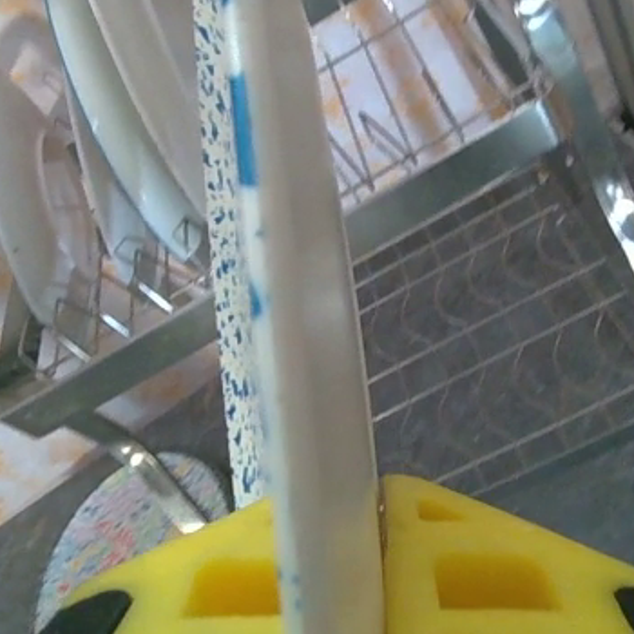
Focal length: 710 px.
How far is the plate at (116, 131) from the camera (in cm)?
33.6
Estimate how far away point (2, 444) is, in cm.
81.0
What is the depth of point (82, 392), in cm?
38.7
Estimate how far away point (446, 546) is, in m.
0.072
